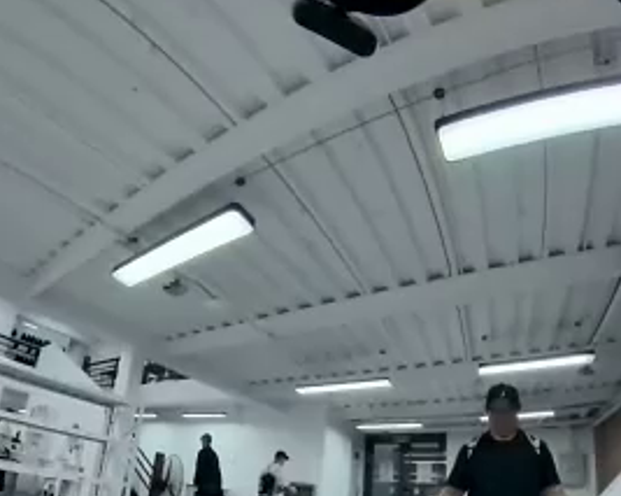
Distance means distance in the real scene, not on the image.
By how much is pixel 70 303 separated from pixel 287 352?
2.751m

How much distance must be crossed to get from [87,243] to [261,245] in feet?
4.418

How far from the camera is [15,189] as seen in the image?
196.6cm

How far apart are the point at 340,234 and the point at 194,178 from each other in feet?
3.784

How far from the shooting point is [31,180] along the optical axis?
75.37 inches

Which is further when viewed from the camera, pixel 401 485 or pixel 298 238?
pixel 401 485

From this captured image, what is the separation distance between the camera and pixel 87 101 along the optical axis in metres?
1.646

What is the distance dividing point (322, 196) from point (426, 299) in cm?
140.0

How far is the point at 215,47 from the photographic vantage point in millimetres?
1589

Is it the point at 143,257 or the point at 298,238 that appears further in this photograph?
the point at 298,238

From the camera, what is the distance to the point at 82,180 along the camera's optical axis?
2.053m

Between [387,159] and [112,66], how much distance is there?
1.512 metres

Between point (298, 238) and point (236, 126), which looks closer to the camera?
point (236, 126)

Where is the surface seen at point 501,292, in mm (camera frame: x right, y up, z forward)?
(1566, -276, 2971)

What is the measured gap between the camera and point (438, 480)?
4.719 m

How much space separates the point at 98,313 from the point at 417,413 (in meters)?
4.633

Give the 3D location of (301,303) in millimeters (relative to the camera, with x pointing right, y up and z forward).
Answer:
(-79, -531, 3494)

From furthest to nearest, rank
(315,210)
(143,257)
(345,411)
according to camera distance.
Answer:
1. (345,411)
2. (315,210)
3. (143,257)

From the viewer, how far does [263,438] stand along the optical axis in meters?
4.543

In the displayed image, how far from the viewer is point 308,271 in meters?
3.057

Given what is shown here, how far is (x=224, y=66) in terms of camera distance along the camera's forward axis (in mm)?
1666

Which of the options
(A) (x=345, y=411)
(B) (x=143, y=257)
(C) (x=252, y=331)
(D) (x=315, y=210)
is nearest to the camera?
(B) (x=143, y=257)

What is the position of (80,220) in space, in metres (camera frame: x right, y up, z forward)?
(-1.659, 0.313, 2.322)
